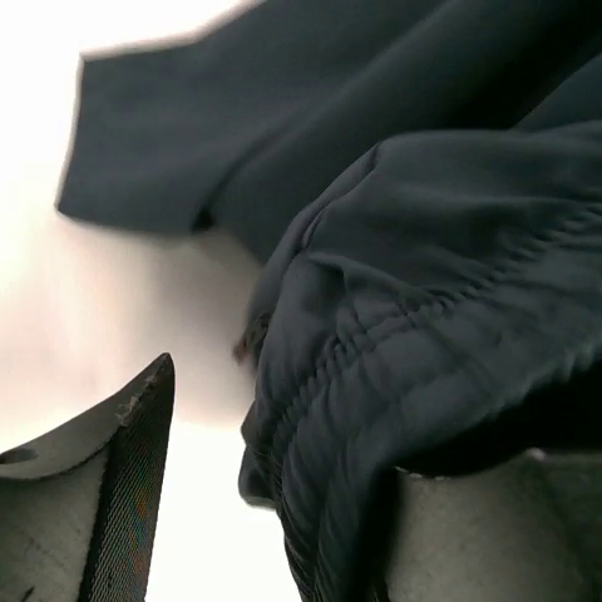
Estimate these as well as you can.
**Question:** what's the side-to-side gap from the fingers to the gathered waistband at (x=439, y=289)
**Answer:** right 1.6in

